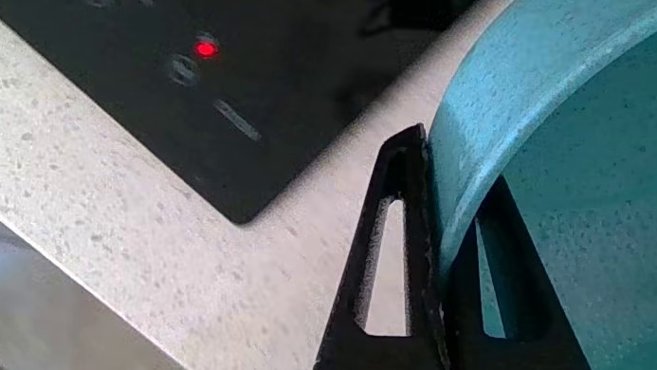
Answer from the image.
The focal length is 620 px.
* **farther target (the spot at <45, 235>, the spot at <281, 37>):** the spot at <45, 235>
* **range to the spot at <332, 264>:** 12.1 inches
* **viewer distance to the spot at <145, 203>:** 12.2 inches
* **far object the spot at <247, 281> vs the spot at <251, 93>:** the spot at <247, 281>
